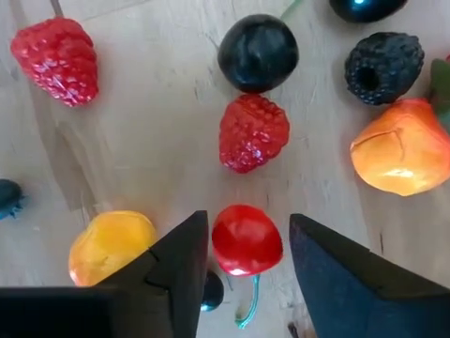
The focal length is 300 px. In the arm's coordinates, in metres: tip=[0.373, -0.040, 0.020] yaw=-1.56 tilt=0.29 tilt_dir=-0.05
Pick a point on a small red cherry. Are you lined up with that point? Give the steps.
Small red cherry: at (247, 238)
Going straight down, the gripper lands at: (250, 224)
Error right in the picture ≈ -0.002 m
Error up in the picture ≈ -0.002 m
Picture right, in the arm's axes = (cos(yaw), sin(yaw)) = (cos(-1.56), sin(-1.56)) = (0.011, -1.000)
Picture up, in the arm's axes = (-sin(yaw), cos(yaw)) = (1.000, 0.011)
Move = error right × picture right + error up × picture up = -0.002 × (0.011, -1.000) + (-0.002) × (1.000, 0.011) = (-0.002, 0.002) m
Target = tip + move = (0.373, -0.040) + (-0.002, 0.002) = (0.371, -0.038) m
Length of the move = √((-0.002)² + 0.002²) = 0.003 m
Lined up (within 0.02 m)? 0.003 < 0.02, so yes
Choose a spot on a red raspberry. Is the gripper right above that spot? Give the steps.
Red raspberry: at (253, 133)
Going straight down, the gripper lands at: (250, 224)
Error right in the picture ≈ 0.000 m
Error up in the picture ≈ 0.032 m
Picture right, in the arm's axes = (cos(yaw), sin(yaw)) = (cos(-1.56), sin(-1.56)) = (0.011, -1.000)
Picture up, in the arm's axes = (-sin(yaw), cos(yaw)) = (1.000, 0.011)
Move = error right × picture right + error up × picture up = 0.000 × (0.011, -1.000) + 0.032 × (1.000, 0.011) = (0.032, 0.000) m
Target = tip + move = (0.373, -0.040) + (0.032, 0.000) = (0.405, -0.040) m
Length of the move = √(0.032² + 0.000²) = 0.032 m
Lined up (within 0.02 m)? 0.032 ≥ 0.02, so no
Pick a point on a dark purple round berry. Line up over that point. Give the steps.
Dark purple round berry: at (258, 52)
Going straight down, the gripper lands at: (250, 224)
Error right in the picture ≈ 0.002 m
Error up in the picture ≈ 0.056 m
Picture right, in the arm's axes = (cos(yaw), sin(yaw)) = (cos(-1.56), sin(-1.56)) = (0.011, -1.000)
Picture up, in the arm's axes = (-sin(yaw), cos(yaw)) = (1.000, 0.011)
Move = error right × picture right + error up × picture up = 0.002 × (0.011, -1.000) + 0.056 × (1.000, 0.011) = (0.056, -0.001) m
Target = tip + move = (0.373, -0.040) + (0.056, -0.001) = (0.429, -0.041) m
Length of the move = √(0.056² + (-0.001)²) = 0.056 m
Lined up before moving (within 0.02 m)? 0.056 ≥ 0.02, so no
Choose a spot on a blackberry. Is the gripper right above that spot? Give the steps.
Blackberry: at (384, 67)
Going straight down, the gripper lands at: (250, 224)
Error right in the picture ≈ 0.042 m
Error up in the picture ≈ 0.053 m
Picture right, in the arm's axes = (cos(yaw), sin(yaw)) = (cos(-1.56), sin(-1.56)) = (0.011, -1.000)
Picture up, in the arm's axes = (-sin(yaw), cos(yaw)) = (1.000, 0.011)
Move = error right × picture right + error up × picture up = 0.042 × (0.011, -1.000) + 0.053 × (1.000, 0.011) = (0.053, -0.041) m
Target = tip + move = (0.373, -0.040) + (0.053, -0.041) = (0.426, -0.081) m
Length of the move = √(0.053² + (-0.041)²) = 0.067 m
Lined up (within 0.02 m)? 0.067 ≥ 0.02, so no
